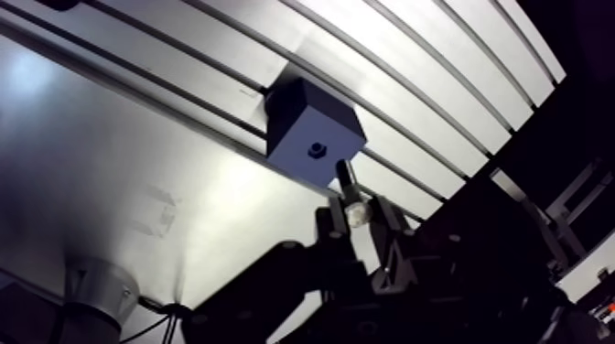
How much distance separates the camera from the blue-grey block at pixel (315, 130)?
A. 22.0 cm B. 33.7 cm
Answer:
B
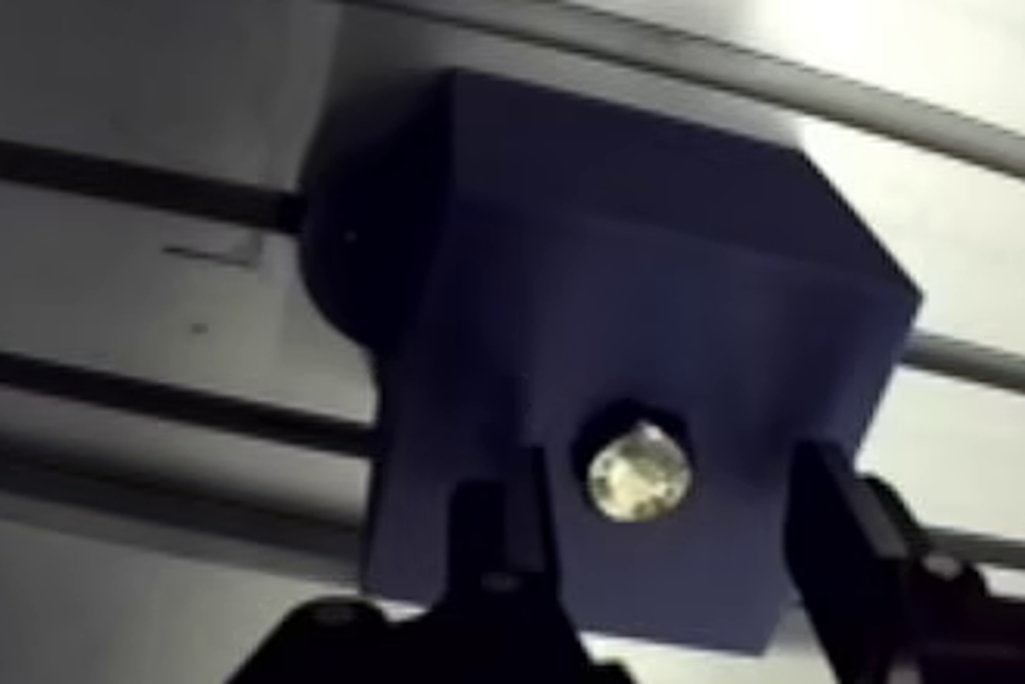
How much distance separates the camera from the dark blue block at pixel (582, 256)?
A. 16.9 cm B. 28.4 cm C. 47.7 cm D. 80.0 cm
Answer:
A
